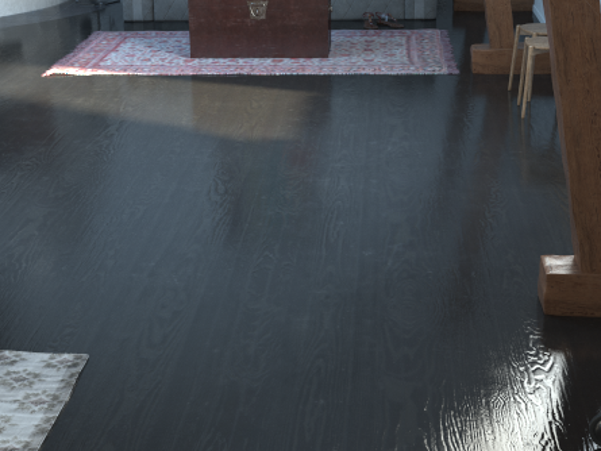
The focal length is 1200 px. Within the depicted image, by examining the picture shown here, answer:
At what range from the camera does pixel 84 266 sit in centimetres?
443

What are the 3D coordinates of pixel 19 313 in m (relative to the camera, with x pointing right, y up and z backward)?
(-0.95, -0.30, -4.04)

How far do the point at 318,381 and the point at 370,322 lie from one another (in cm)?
45

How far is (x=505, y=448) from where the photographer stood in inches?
126

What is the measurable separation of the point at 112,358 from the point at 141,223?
4.05 ft

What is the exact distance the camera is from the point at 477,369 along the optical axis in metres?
3.62

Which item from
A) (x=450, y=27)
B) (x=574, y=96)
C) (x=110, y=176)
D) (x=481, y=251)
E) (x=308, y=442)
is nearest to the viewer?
(x=308, y=442)

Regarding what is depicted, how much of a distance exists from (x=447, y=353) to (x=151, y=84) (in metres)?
3.95

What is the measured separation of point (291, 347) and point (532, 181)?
1.96 m

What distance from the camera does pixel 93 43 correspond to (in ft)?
27.6

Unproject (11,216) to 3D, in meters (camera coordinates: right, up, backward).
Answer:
(-1.21, 0.04, -4.97)

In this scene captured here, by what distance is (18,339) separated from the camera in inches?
152

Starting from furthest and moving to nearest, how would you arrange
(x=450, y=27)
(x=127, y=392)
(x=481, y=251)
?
1. (x=450, y=27)
2. (x=481, y=251)
3. (x=127, y=392)

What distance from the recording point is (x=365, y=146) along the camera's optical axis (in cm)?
588

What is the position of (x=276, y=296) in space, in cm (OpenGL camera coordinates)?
(-8, -24, -415)

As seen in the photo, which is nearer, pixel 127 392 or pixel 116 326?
pixel 127 392

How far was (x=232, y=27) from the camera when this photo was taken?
781 centimetres

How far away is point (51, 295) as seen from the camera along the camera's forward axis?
419cm

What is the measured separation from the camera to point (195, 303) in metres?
4.11

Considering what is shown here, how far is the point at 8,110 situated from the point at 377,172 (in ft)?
7.75

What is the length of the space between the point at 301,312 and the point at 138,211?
4.12 feet

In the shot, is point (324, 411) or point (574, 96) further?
point (574, 96)

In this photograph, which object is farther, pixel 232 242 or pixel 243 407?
pixel 232 242
